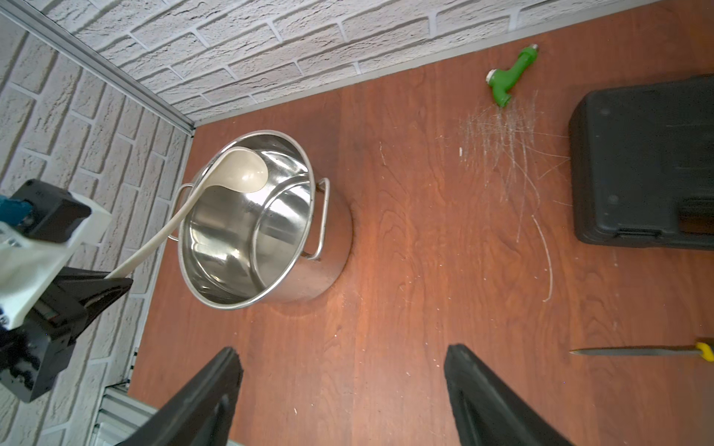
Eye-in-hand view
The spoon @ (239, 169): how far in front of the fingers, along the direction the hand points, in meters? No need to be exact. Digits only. 0.38
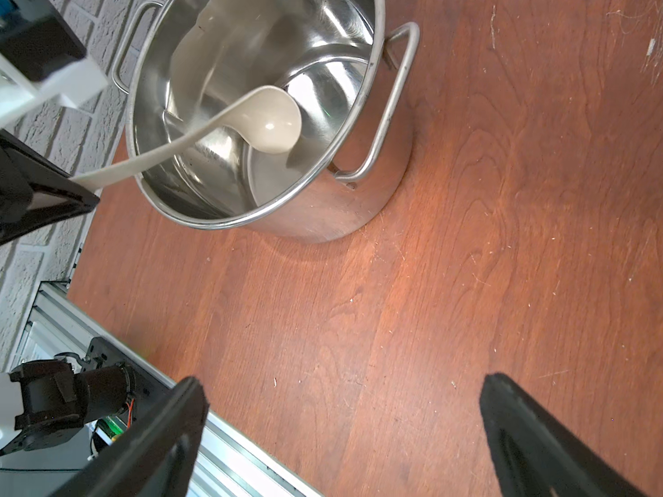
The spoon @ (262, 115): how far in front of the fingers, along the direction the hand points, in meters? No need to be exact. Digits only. 0.29
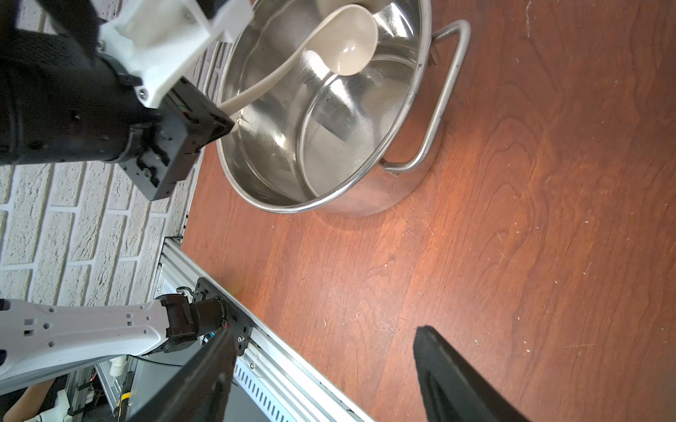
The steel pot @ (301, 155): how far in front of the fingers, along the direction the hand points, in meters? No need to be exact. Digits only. 0.36
